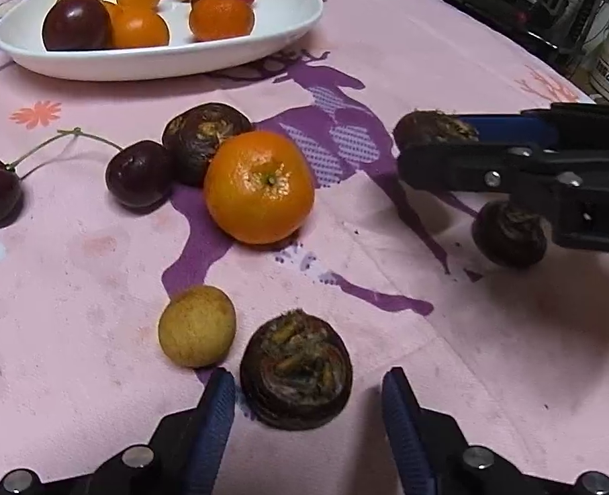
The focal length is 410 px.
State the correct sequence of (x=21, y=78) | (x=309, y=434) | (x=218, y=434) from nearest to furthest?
1. (x=218, y=434)
2. (x=309, y=434)
3. (x=21, y=78)

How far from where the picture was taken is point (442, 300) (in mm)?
159

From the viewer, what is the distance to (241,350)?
132 mm

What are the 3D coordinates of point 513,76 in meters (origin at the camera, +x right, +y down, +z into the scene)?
(0.194, -0.163, 0.328)

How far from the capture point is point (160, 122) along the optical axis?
0.648 ft

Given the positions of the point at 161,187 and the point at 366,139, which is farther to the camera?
the point at 366,139

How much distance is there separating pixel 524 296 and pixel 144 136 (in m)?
0.196

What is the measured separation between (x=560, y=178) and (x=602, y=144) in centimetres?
8.4

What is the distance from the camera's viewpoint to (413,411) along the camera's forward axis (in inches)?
3.59

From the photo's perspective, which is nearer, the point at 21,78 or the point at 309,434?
the point at 309,434

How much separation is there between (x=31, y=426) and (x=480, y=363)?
15.8cm

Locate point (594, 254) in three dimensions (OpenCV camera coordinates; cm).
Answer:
(16.8, 0.1, 19.7)

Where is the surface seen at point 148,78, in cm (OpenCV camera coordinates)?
(-8.7, -9.6, 20.6)

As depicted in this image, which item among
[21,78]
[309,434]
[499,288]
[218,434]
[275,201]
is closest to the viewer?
[218,434]

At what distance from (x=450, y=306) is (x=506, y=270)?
42 mm

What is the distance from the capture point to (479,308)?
15.9 centimetres

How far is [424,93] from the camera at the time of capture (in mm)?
269

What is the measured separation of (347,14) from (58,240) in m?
0.327

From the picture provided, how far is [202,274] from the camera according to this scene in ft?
0.484

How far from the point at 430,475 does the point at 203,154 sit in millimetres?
142

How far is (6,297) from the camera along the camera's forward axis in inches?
4.87

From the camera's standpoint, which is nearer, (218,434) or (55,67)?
(218,434)

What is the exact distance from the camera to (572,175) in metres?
0.091
